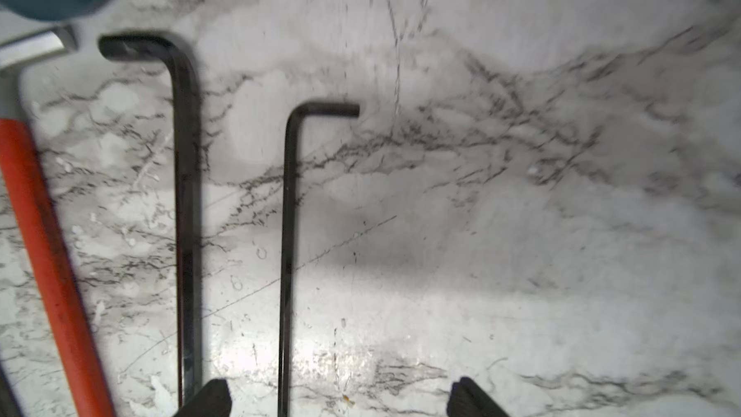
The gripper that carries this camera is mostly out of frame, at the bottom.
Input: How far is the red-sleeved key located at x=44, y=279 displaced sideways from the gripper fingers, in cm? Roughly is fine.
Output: About 16 cm to the left.
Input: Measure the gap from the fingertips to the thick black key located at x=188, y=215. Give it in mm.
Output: Looks like 113 mm.
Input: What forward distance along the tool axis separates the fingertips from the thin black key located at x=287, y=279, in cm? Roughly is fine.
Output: 7 cm forward.
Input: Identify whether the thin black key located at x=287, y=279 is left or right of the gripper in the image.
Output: Should be left.
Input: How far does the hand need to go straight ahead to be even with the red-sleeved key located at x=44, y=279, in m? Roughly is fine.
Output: Looks like 0.06 m.
